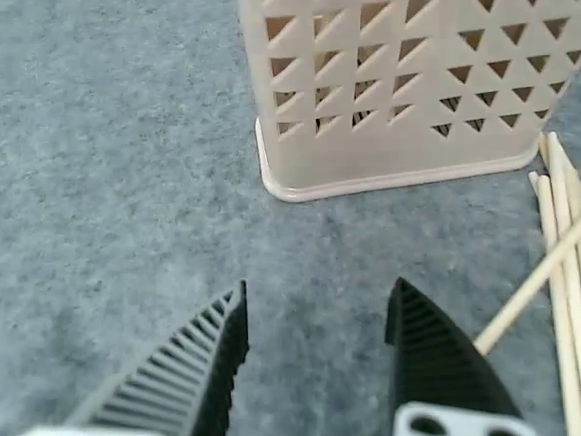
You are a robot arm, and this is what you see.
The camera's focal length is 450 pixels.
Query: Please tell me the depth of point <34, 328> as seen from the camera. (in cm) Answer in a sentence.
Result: From the viewpoint of this photo, point <34, 328> is 20 centimetres away.
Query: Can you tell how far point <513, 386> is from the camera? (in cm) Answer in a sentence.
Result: Measured from the camera, point <513, 386> is 17 centimetres away.
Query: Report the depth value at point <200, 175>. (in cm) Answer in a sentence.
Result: Point <200, 175> appears at a camera distance of 24 centimetres.
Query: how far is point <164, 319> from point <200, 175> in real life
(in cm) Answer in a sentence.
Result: The vector from point <200, 175> to point <164, 319> has a length of 8 centimetres.
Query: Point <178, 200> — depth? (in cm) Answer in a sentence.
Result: The depth of point <178, 200> is 23 centimetres.
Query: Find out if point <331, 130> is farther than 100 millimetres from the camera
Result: Yes
